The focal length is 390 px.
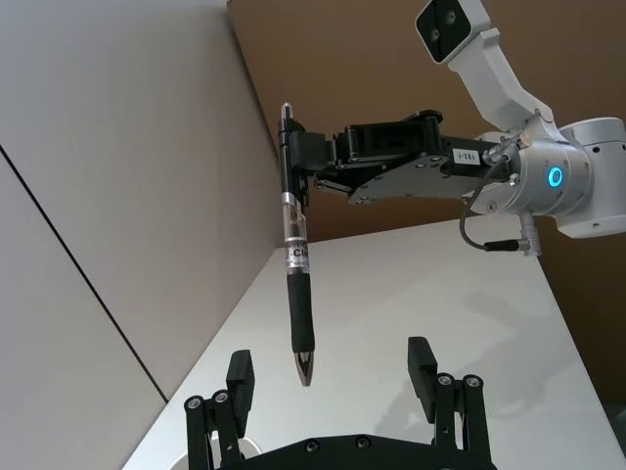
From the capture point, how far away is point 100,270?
19.55 inches

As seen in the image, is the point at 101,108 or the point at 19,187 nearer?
the point at 19,187

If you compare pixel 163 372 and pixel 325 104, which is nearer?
pixel 163 372

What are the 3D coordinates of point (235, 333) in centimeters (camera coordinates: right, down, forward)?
(-12.8, 16.1, 64.2)

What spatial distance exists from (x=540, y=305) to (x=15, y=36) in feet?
2.334

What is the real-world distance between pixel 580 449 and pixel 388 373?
0.196 m

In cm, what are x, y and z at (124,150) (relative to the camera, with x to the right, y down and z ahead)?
(-27.4, -12.6, 55.8)

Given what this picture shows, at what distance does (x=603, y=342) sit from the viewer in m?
0.876

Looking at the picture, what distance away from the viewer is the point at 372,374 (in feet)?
1.547

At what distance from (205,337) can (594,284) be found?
809 mm

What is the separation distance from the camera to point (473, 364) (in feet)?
1.441

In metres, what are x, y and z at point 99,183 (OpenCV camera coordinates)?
(-0.285, -0.071, 0.512)

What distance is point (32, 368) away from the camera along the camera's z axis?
408 mm

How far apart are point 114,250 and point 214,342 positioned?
228 millimetres

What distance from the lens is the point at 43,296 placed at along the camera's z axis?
16.84 inches

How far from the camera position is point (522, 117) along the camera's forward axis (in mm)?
293

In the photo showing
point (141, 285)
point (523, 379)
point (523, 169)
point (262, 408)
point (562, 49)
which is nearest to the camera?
point (523, 169)

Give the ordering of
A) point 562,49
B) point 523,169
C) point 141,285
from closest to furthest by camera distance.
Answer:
point 523,169 → point 141,285 → point 562,49

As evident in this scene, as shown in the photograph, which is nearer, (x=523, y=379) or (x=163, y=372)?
(x=523, y=379)

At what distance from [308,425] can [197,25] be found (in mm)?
747

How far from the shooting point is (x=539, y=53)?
25.95 inches

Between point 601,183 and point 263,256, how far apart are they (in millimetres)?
678

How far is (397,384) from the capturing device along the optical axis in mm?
447
